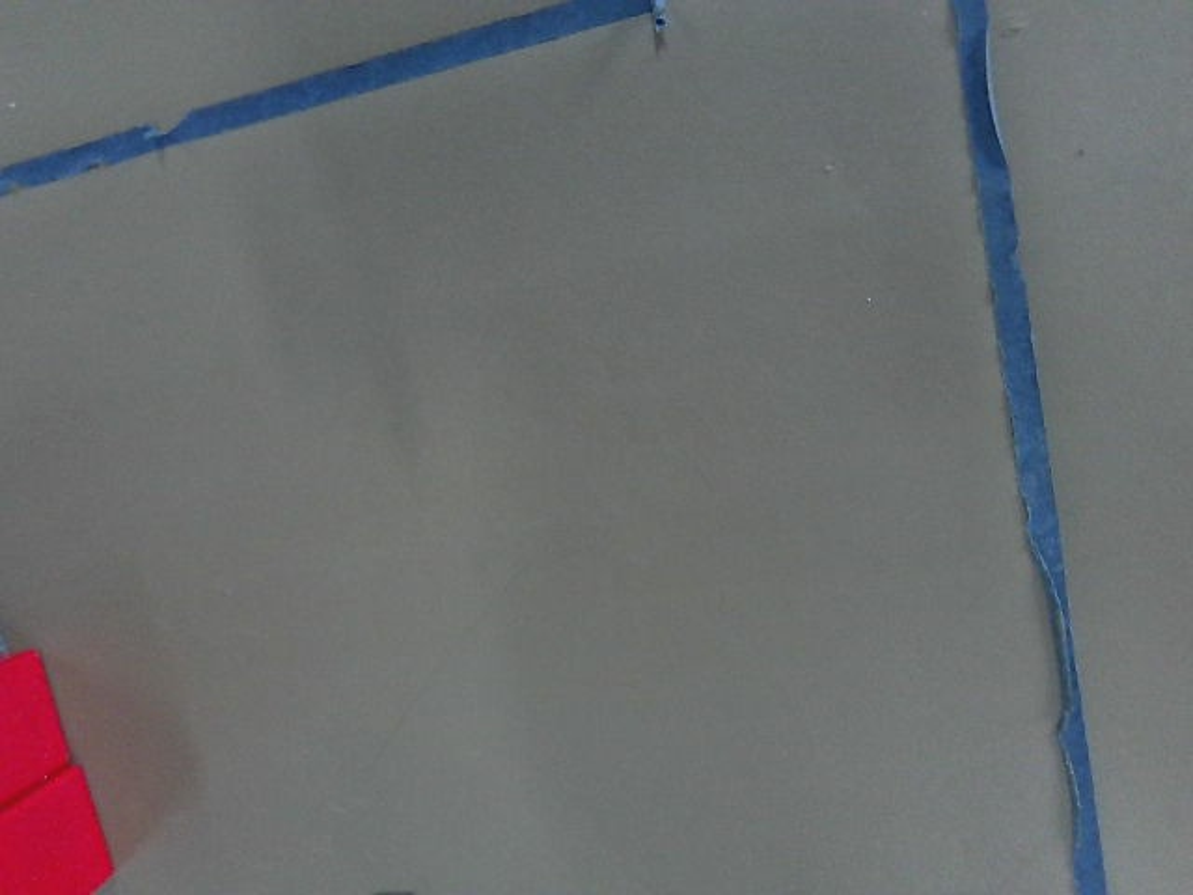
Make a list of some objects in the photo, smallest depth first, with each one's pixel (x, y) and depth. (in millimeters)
1. blue tape strip: [994, 185]; 262 mm
2. blue tape strip: [511, 34]; 280 mm
3. red block: [53, 841]; 333 mm

